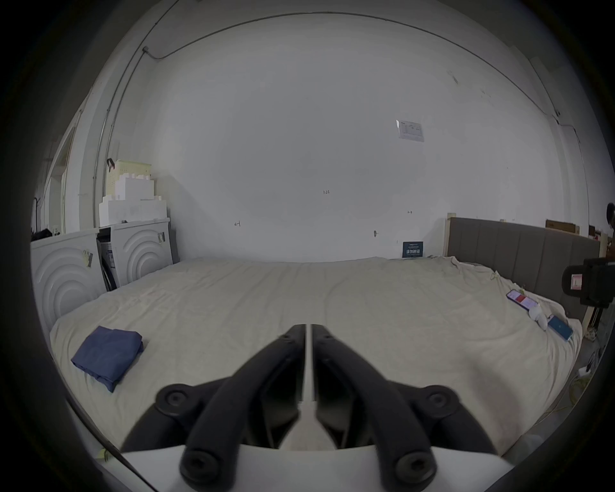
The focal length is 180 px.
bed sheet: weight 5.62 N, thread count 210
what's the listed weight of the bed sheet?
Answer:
The bed sheet's weight is listed as 5.62 N.
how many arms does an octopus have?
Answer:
An octopus has eight arms.
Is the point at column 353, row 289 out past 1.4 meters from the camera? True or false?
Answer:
false
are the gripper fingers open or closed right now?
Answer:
They're closed or very nearly closed, with the tips together.
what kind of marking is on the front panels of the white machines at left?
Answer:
They have raised circular, curved ridges on the front.
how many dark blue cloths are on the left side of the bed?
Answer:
just one
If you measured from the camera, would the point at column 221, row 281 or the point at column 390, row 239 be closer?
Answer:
the point at column 221, row 281
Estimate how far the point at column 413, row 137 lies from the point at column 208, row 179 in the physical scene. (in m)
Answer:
around 1.603 meters
